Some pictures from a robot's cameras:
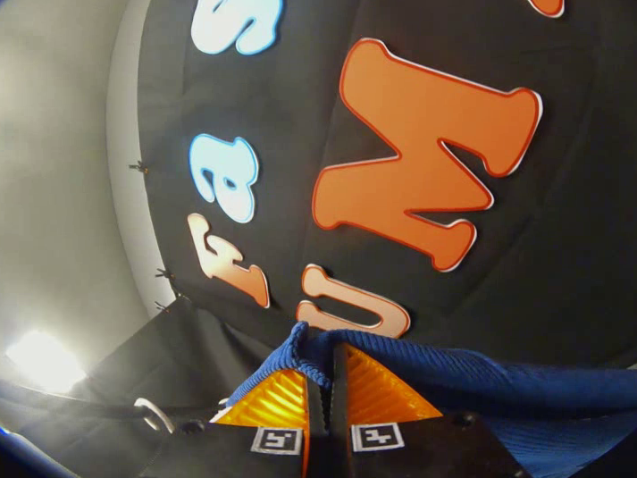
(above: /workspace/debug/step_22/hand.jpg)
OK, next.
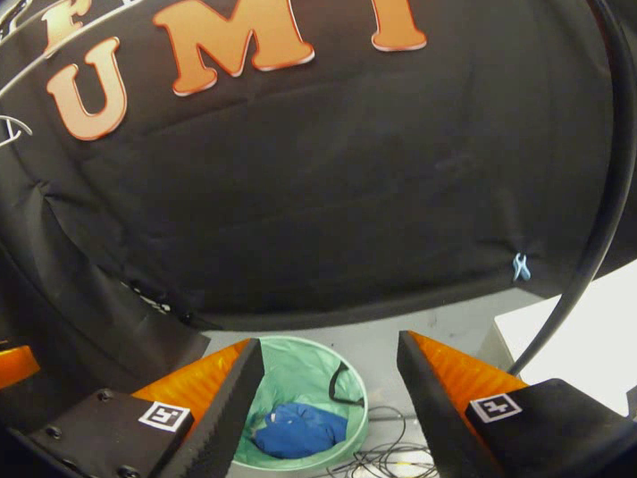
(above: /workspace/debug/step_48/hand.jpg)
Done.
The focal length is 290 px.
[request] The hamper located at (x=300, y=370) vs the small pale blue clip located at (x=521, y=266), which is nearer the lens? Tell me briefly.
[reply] I'd say the hamper.
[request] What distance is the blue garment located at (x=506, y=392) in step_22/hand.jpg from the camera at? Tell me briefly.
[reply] Roughly 11.4 centimetres.
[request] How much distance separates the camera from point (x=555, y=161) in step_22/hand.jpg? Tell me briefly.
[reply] The depth is 30.3 centimetres.
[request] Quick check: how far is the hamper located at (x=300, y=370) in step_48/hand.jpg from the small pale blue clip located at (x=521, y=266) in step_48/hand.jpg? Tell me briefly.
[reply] Around 86.7 centimetres, point to point.
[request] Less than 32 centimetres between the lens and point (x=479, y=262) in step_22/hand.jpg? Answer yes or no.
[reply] No.
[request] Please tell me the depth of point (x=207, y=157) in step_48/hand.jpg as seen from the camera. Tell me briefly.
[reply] Roughly 70.4 centimetres.
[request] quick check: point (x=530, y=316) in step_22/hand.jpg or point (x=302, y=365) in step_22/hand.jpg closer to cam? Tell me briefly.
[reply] That's point (x=302, y=365) in step_22/hand.jpg.
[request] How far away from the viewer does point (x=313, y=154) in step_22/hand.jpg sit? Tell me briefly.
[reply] 51.1 centimetres, roughly.
